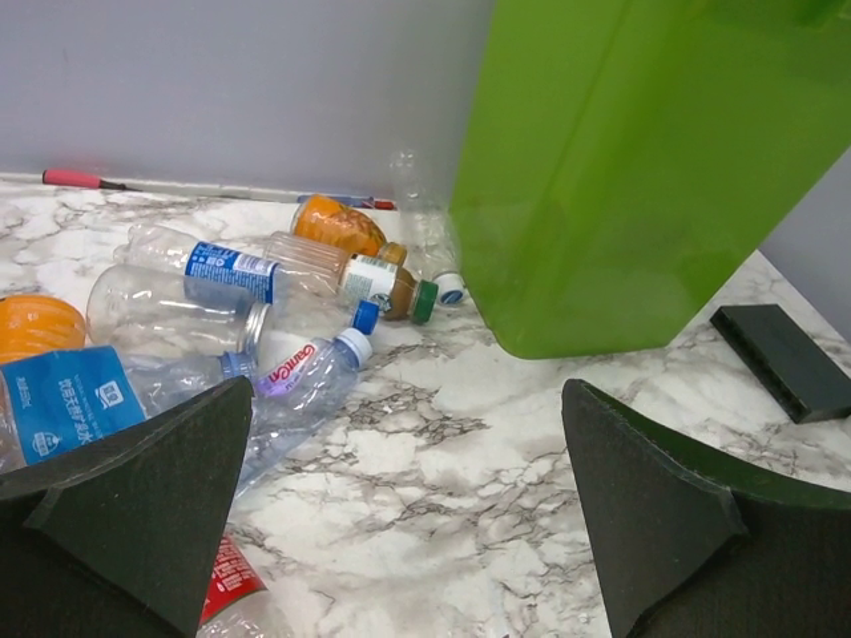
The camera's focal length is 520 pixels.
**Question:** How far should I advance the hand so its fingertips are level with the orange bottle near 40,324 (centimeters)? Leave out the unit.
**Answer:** 15.2

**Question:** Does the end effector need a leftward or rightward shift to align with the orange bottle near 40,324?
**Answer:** left

